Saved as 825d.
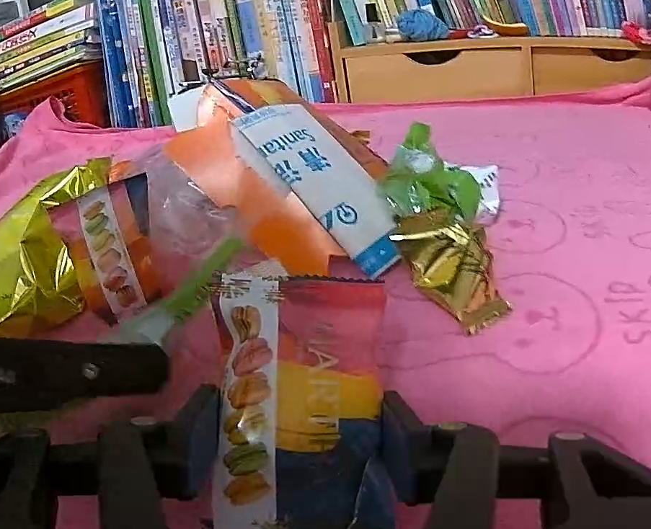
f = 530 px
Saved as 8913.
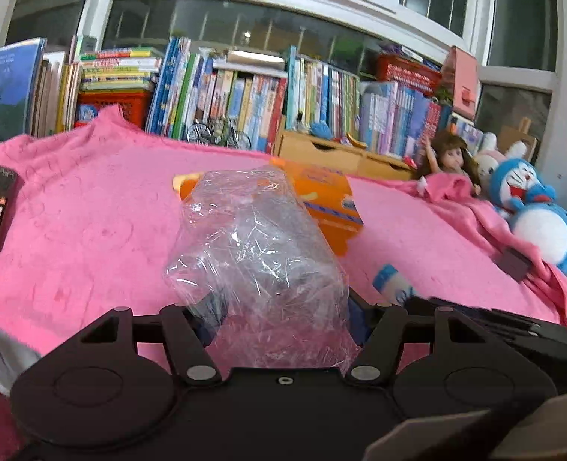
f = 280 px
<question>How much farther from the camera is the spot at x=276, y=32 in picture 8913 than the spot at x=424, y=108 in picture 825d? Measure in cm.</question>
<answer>18.6</answer>
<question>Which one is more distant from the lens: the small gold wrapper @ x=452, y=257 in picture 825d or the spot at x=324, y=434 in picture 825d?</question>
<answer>small gold wrapper @ x=452, y=257 in picture 825d</answer>
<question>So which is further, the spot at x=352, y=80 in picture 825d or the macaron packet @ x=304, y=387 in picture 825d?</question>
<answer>spot at x=352, y=80 in picture 825d</answer>
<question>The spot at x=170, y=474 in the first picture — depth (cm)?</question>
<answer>8.7</answer>
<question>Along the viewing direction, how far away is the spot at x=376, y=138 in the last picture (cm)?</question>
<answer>76.5</answer>
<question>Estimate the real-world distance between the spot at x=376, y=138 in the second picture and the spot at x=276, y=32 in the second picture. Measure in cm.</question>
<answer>53.8</answer>
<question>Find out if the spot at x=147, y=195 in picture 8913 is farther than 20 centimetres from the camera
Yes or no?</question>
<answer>Yes</answer>
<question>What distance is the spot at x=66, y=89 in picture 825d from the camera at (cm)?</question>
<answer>73.0</answer>
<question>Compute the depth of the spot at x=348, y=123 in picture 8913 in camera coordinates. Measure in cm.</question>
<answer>78.8</answer>
